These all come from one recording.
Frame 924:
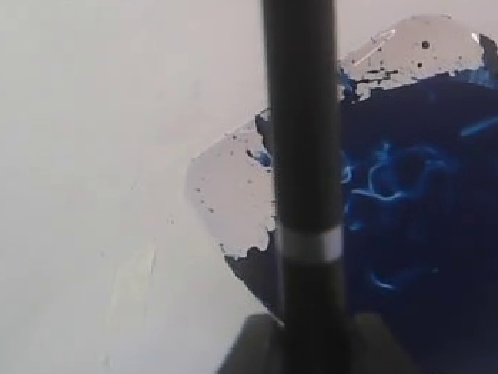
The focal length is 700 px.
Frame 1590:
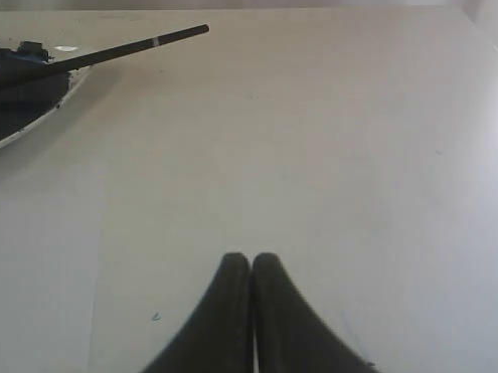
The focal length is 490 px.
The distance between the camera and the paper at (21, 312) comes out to 30.1cm.
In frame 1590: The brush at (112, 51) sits 50.5cm from the camera.
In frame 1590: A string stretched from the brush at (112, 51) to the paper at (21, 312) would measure 29.5cm.
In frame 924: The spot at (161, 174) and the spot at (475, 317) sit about 22.2cm from each other.
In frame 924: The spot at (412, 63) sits 49.8cm from the camera.
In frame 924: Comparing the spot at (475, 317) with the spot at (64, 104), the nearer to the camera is the spot at (475, 317).
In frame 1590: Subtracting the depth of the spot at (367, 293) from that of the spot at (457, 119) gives 16.7cm.
